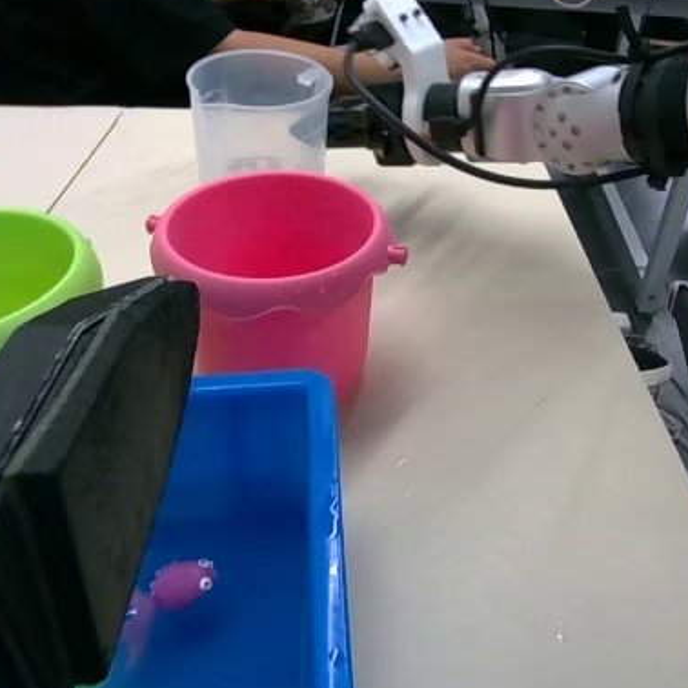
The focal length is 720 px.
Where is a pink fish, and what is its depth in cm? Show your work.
Pixel: (181, 583)
Opposite edges: (173, 562), (192, 601)
Size in the image = √((192 − 173)² + (601 − 562)²) = 43 px
Actual size ≈ 1.6 cm
Depth = focal length × actual size / size in the image = 720 × 1.6 / 43 = 26.8 cm
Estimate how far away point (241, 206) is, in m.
0.394
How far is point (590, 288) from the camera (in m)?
0.491
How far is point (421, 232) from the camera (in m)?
0.549
